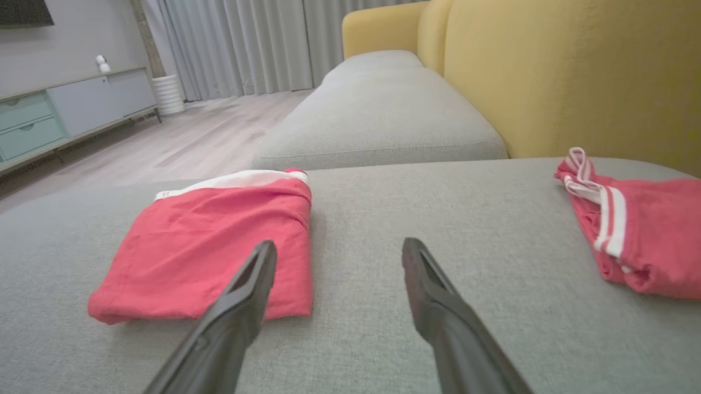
**Question:** Distance from camera to the spot at x=462, y=226: does it exceed 120 mm? (Y/N)
**Answer:** Y.

**Question:** Distance from camera to the spot at x=545, y=251: does it exceed 200 mm? (Y/N)
**Answer:** Y.

**Question:** Distance from camera to the spot at x=103, y=345: does it exceed 390 mm? (Y/N)
**Answer:** N.

